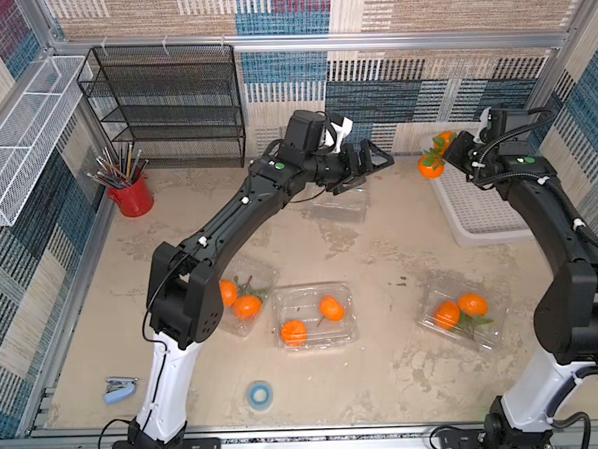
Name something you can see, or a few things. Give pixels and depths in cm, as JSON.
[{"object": "orange middle container", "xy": [329, 305], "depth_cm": 88.8}, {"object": "orange right container", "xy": [446, 315], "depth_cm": 85.9}, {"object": "orange left container", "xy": [246, 307], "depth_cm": 87.7}]
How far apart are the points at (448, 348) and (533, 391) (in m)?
0.287
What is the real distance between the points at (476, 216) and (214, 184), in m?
0.723
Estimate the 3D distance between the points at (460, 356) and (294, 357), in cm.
34.9
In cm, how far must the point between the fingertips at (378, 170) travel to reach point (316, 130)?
19.4
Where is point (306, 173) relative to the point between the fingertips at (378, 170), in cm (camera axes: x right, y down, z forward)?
-14.9, 1.6, -13.6
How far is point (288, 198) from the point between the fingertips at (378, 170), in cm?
24.2
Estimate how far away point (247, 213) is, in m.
0.616
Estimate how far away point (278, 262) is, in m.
1.021
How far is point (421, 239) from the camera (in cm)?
104.6
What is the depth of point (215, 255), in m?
0.553
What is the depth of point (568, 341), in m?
0.499
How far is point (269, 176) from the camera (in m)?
0.657
